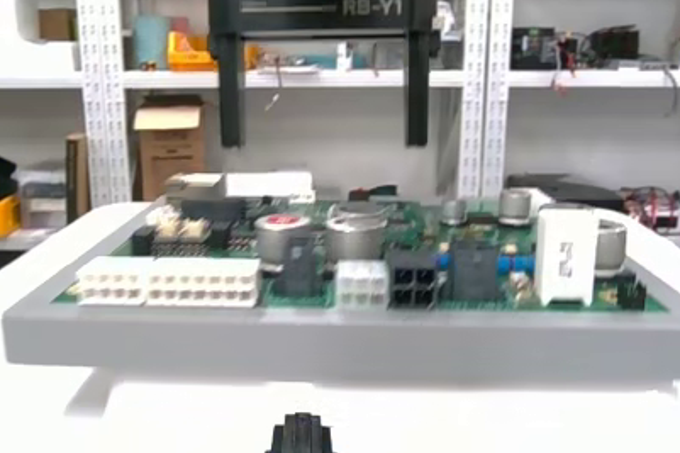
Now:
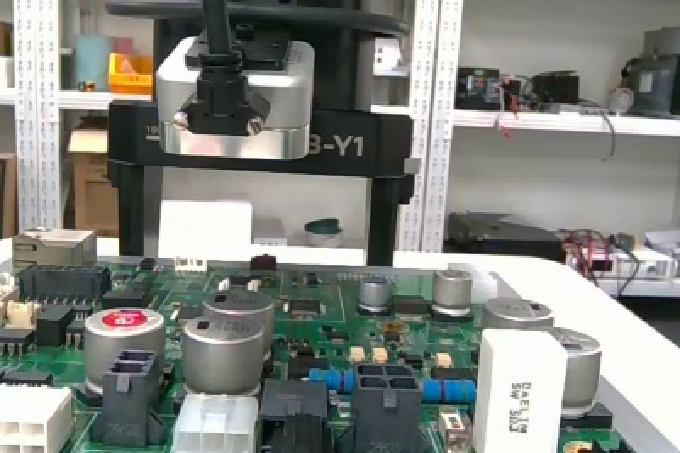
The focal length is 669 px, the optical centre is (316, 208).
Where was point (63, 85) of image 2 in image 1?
[126, 66]
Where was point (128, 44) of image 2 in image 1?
[184, 23]
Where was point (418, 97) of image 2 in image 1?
[472, 60]
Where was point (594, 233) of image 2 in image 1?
[657, 190]
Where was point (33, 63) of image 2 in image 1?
[97, 46]
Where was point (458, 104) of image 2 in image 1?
[513, 65]
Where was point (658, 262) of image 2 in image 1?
out of view
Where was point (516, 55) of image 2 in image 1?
[572, 12]
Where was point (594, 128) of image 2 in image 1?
[655, 82]
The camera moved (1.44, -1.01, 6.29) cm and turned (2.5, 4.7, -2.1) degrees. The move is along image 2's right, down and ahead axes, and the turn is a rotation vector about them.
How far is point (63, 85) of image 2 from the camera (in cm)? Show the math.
Same point in image 1: (126, 66)
Lens distortion: small
With the camera's turn undone = (126, 66) rotated by (-2.5, -4.7, 2.1) degrees = (72, 85)
Disparity in x = 72 − 63 = 9 px, too small to triangulate
Estimated depth ≈ 244.7 cm
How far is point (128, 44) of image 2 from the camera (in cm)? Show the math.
Same point in image 1: (184, 23)
Lens distortion: small
With the camera's turn undone = (184, 23) rotated by (-2.5, -4.7, 2.1) degrees = (134, 45)
Disparity in x = 134 − 128 = 6 px, too small to triangulate
Estimated depth ≈ 267.9 cm
